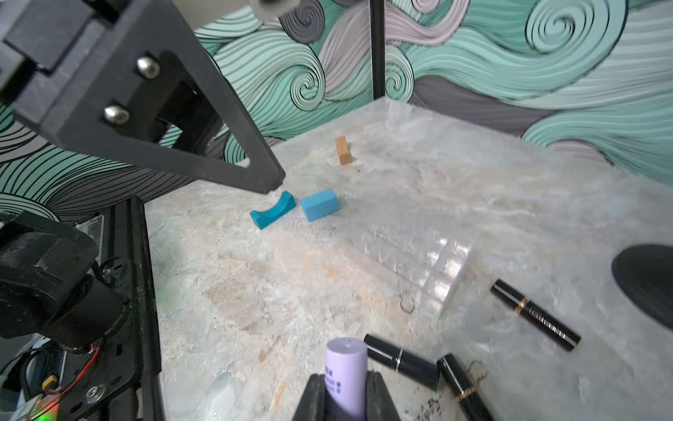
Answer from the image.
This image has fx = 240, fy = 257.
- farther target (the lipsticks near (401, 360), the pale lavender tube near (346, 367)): the lipsticks
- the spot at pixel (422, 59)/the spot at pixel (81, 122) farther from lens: the spot at pixel (422, 59)
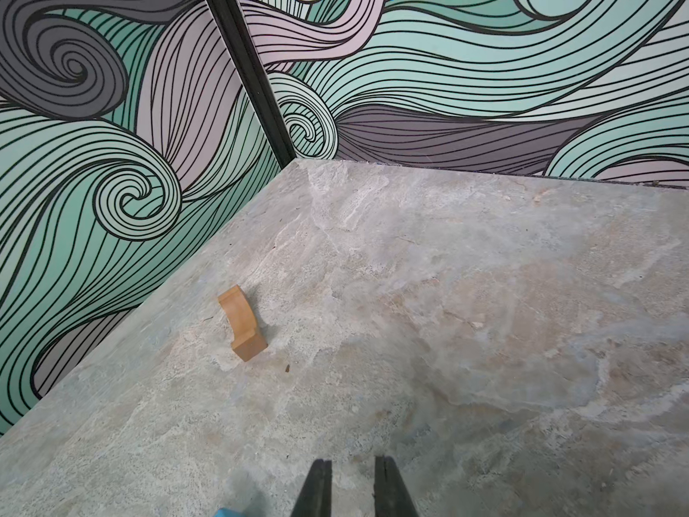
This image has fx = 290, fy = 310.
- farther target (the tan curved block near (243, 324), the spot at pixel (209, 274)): the spot at pixel (209, 274)
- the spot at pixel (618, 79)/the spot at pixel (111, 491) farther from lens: the spot at pixel (618, 79)
